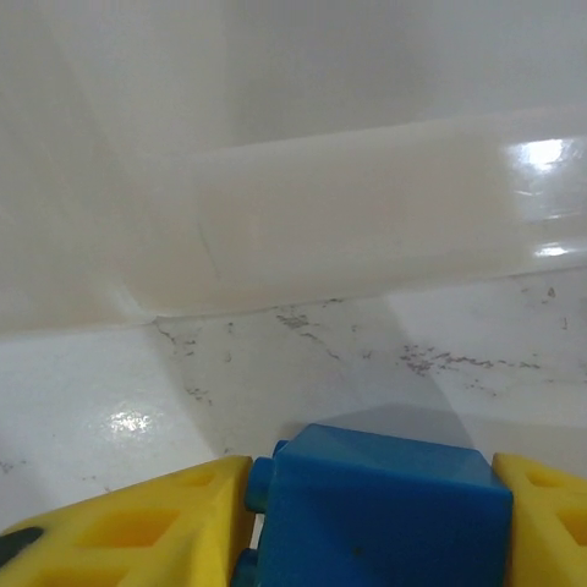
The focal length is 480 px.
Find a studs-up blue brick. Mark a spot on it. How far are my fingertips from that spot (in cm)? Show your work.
Where the fingertips would meet: pixel (368, 483), depth ≈ 9.3 cm
Studs-up blue brick: pixel (367, 510), depth ≈ 7.7 cm
Ahead = object depth − fingertip depth = 7.7 − 9.3 = -1.6 cm
Right of the fingertips ≈ 0.0 cm
Down from the fingertips ≈ -0.2 cm
Total distance = √(ahead² + right² + down²) = √((-1.6)² + 0.0² + (-0.2)²) = 1.6 cm
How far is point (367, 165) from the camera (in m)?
0.113
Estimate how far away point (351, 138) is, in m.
0.113
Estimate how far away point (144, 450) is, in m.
0.110
